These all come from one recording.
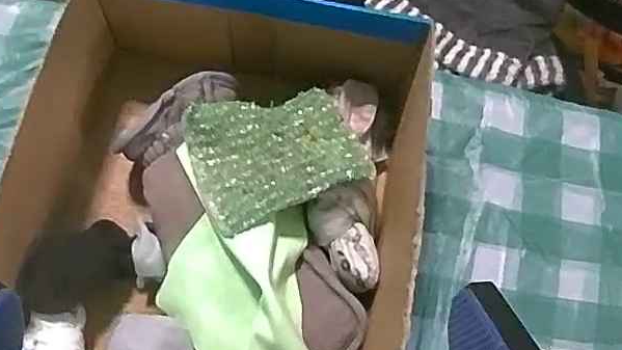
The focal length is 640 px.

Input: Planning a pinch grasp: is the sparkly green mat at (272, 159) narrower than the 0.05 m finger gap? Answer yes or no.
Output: no
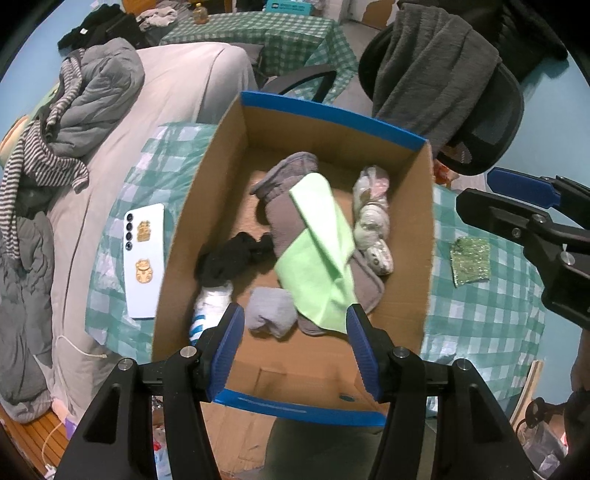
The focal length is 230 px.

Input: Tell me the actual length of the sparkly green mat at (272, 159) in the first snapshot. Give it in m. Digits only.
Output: 0.102
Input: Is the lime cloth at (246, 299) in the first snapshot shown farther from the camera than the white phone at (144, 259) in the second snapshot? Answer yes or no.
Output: yes
